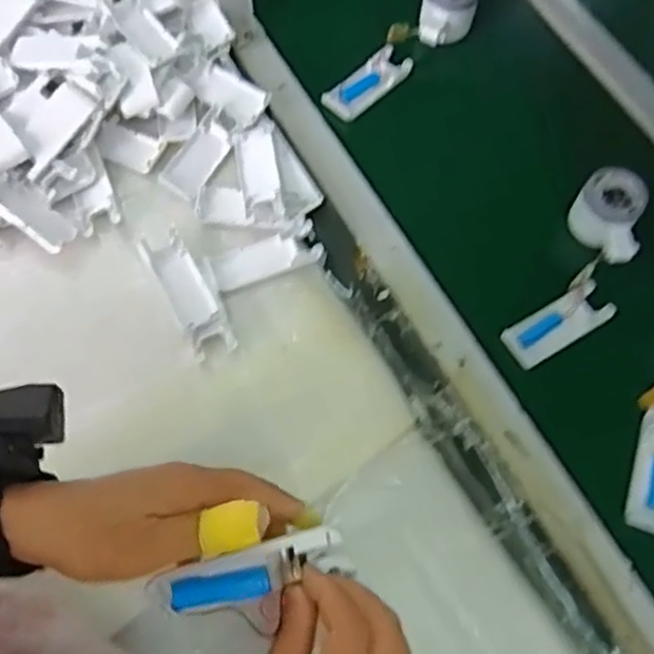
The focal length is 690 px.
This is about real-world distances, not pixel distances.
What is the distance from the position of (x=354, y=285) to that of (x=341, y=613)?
36.4 cm

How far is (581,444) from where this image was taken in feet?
2.744

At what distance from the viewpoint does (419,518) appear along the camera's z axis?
57.8cm

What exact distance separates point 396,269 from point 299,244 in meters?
0.095

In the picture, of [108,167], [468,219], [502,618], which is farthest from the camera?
[468,219]

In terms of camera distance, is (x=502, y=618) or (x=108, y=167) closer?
(x=502, y=618)

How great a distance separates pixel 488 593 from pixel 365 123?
574mm

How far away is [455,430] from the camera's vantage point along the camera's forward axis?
599mm

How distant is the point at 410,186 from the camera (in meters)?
0.885

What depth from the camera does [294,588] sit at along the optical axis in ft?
1.136

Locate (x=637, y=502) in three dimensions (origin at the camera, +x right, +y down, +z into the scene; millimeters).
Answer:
(259, 146, 570)

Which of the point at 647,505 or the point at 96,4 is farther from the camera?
the point at 96,4

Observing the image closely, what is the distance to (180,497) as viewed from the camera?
0.343 metres

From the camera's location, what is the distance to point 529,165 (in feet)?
2.757

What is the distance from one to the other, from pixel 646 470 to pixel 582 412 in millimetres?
249

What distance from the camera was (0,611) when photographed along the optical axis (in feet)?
1.391

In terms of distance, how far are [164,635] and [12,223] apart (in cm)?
38.7

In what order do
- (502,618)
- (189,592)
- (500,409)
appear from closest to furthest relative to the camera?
(189,592) → (502,618) → (500,409)

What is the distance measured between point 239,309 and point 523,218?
401 mm

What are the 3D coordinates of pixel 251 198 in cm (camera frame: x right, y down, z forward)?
(-7.2, -12.3, 66.6)

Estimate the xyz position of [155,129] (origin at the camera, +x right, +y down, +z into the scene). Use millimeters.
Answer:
(-174, -202, 709)

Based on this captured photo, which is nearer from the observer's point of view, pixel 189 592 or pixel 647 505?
pixel 189 592

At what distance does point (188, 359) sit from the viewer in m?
0.609
